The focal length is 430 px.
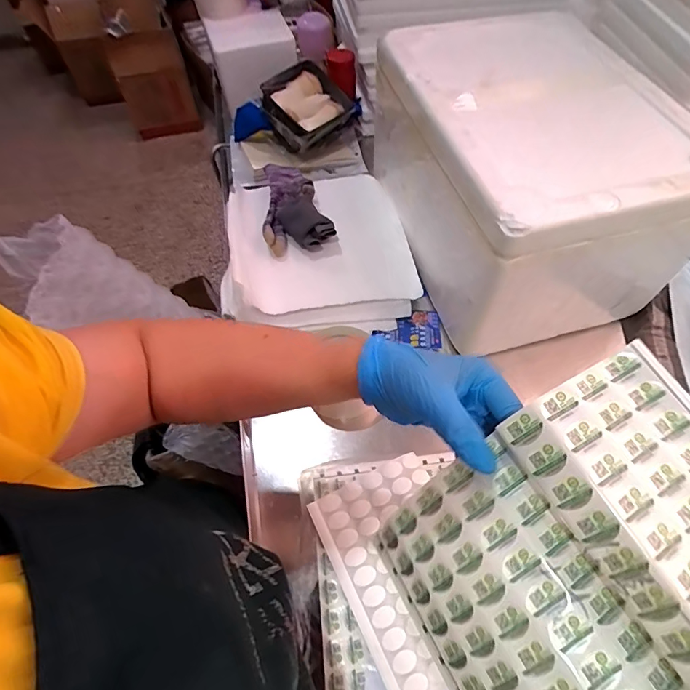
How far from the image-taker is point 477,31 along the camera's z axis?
611 mm

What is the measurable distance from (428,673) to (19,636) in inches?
14.03

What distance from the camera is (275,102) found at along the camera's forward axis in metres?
0.759

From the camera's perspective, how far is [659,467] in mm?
228

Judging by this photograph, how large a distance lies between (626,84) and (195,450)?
96.1cm

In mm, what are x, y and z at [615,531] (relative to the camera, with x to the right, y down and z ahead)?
(142, 98, 212)

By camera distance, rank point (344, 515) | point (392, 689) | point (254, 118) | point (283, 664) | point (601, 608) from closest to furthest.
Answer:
point (601, 608), point (283, 664), point (392, 689), point (344, 515), point (254, 118)

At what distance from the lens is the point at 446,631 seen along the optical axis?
27.5 centimetres

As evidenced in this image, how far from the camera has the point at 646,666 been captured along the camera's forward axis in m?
0.217

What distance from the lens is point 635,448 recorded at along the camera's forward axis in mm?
232

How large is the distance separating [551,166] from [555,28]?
11.85 inches

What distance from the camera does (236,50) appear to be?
31.75 inches

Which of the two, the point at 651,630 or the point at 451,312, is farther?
the point at 451,312

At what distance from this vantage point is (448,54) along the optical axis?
58.5 centimetres

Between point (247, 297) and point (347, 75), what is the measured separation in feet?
1.828

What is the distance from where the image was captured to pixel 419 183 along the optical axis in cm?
60.7

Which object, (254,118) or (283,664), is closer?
(283,664)

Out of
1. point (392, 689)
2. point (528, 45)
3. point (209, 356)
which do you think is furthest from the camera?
point (528, 45)

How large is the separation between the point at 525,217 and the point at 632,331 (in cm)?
35.3

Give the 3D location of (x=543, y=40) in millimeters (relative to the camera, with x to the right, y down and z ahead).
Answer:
(275, -419, 594)

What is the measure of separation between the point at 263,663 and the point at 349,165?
31.98 inches

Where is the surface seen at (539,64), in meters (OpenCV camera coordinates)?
(0.256, -0.367, 0.564)
